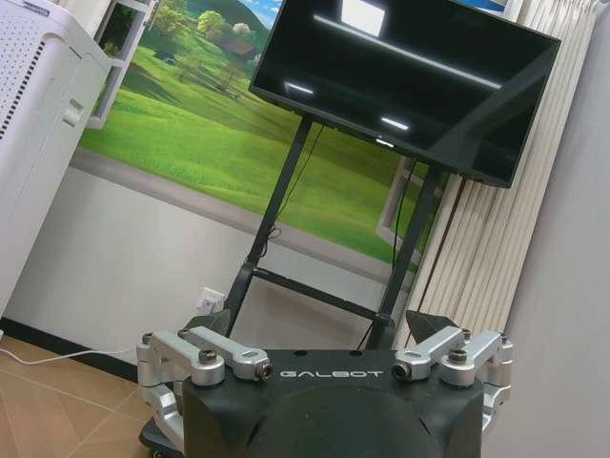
Find the distance between the spot at pixel x=91, y=209 and the camera. I need it in metres. Leave out the unit. Answer: 1.43
What's farther from the viewpoint: the spot at pixel x=21, y=420 or the spot at pixel x=382, y=285? Answer: spot at pixel x=382, y=285
Work out how far the spot at pixel x=358, y=293 is from the camera's viewpoint. I need it in metres. Leave out the unit. Answer: 1.46
Need the farther of the spot at pixel x=94, y=97 and the spot at pixel x=56, y=300 from the camera. Answer: spot at pixel x=56, y=300
What depth does the camera see the spot at pixel x=373, y=172 at (metres)? Leave out the unit. Answer: 1.49
Judging from the image, how far is the spot at pixel x=91, y=209 from the spot at pixel x=358, y=293 (metres)? Leave out the unit. Answer: 1.08
Tell me how far it is between the spot at pixel x=56, y=300 and the spot at pixel x=373, y=172. I need it in metres. Leave out the unit. Answer: 1.32
